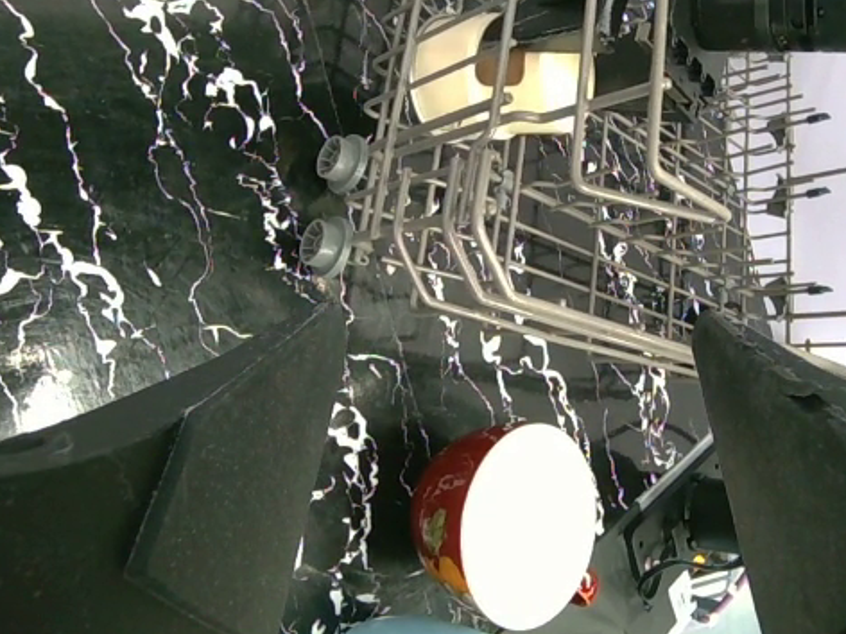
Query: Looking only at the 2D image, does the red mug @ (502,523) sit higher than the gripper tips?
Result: No.
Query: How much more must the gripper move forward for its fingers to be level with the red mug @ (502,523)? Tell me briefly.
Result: The remaining forward travel before the fingers are even with the red mug @ (502,523) is 1.7in.
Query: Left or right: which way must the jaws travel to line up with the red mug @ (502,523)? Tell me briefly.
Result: In the photo, the red mug @ (502,523) is found to the left of the gripper.
